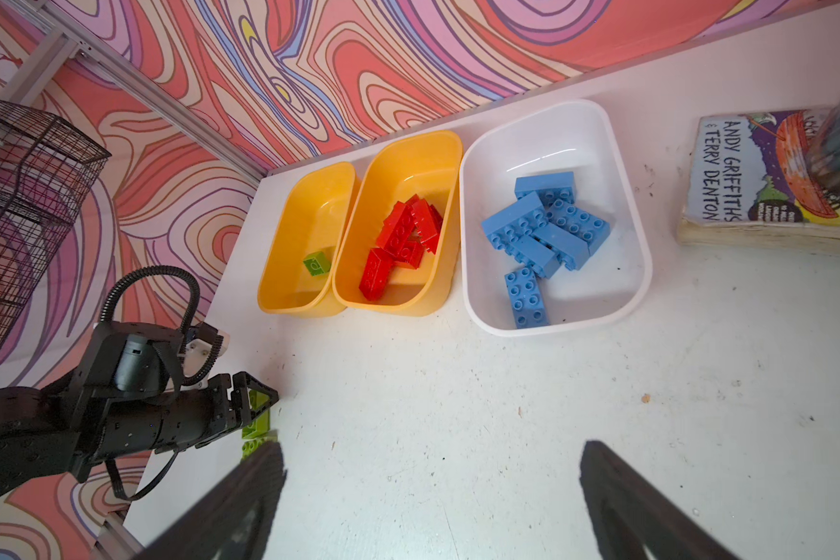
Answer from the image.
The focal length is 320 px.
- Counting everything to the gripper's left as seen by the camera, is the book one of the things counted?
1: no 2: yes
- 1
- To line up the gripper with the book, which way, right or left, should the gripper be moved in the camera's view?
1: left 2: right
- 2
